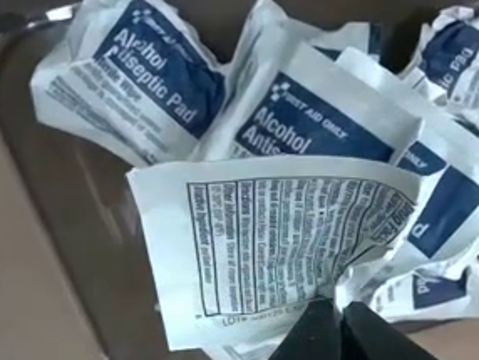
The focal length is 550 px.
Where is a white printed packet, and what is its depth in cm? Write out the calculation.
Location: (126, 81)
Opposite edges: (93, 139), (178, 19)
Span in the image = sqrt((178 - 93)^2 + (139 - 19)^2) = 147 px
Physical span: about 3.7 cm
Depth = focal length * physical span / span in the image = 550 * 3.7 / 147 = 13.8 cm
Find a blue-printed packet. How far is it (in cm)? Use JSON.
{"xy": [305, 109], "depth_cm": 11.7}
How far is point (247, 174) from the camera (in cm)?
11.0
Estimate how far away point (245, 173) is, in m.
0.110
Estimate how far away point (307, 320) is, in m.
0.094
